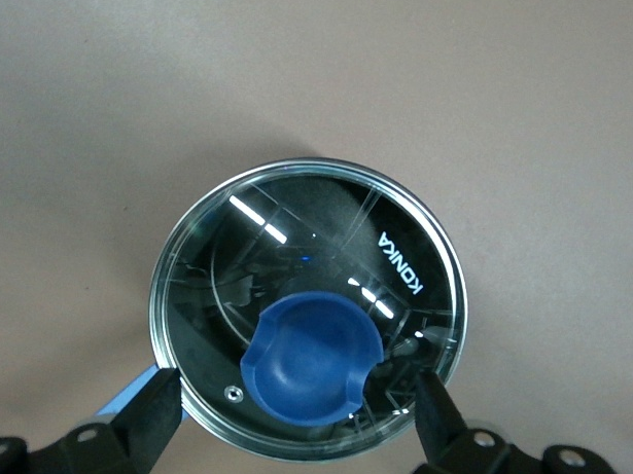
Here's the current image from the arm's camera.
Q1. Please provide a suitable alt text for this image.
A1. A round, transparent KONKA lid with a blue knob is viewed from above, with two black gripper fingers at the lower edge.

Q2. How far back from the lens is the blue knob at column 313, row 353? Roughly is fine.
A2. 7 in.

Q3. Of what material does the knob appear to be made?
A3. Molded plastic

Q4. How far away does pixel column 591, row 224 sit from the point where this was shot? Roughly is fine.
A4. 12 in.

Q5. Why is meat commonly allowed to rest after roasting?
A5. Resting allows the juices to redistribute within the meat, so that less liquid is lost when it is carved.

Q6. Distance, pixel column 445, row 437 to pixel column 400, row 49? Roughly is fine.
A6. 10 in.

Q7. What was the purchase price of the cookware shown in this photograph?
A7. The purchase price cannot be determined from the photograph.

